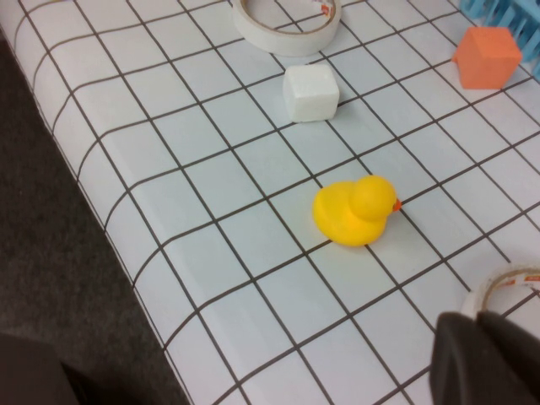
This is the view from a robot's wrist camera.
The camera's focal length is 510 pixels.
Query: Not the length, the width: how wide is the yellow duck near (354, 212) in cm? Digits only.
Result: 5.8
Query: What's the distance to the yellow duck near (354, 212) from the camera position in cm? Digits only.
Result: 32.7
